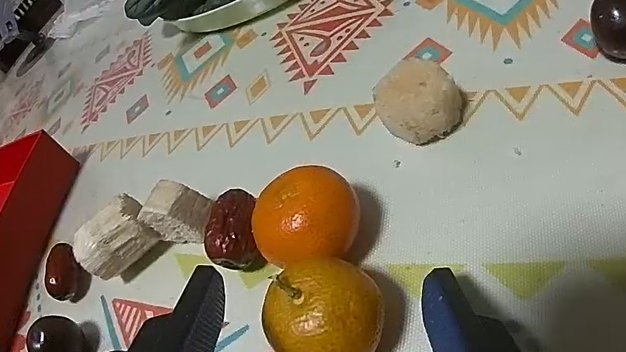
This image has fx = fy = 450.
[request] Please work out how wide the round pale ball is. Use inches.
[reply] 1.2
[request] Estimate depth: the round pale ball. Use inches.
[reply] 6.0
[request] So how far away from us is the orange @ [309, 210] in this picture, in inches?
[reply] 5.2
